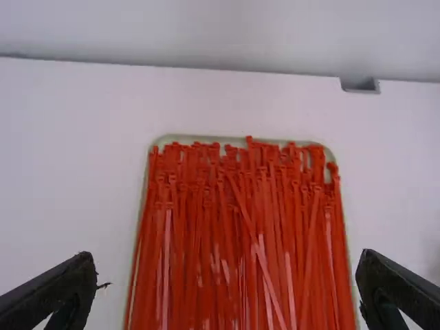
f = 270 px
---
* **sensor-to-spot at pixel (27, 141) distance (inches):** 14.5
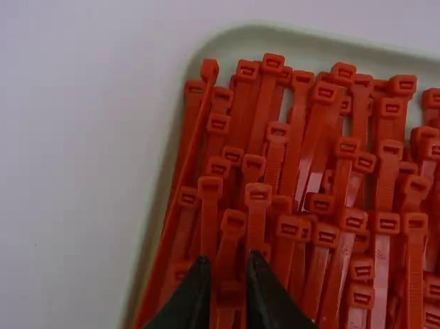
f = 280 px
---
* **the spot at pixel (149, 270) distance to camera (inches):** 4.4
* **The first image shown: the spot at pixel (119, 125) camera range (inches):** 15.3
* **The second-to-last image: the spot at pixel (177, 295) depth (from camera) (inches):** 11.8
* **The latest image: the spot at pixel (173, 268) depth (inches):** 4.2
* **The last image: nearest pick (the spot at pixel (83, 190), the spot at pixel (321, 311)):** spot at pixel (321, 311)
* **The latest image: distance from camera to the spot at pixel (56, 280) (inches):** 4.7
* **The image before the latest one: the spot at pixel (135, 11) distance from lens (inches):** 14.7
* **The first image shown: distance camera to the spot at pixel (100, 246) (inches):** 12.7
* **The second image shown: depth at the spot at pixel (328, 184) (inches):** 4.4
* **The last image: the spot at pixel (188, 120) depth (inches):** 4.6
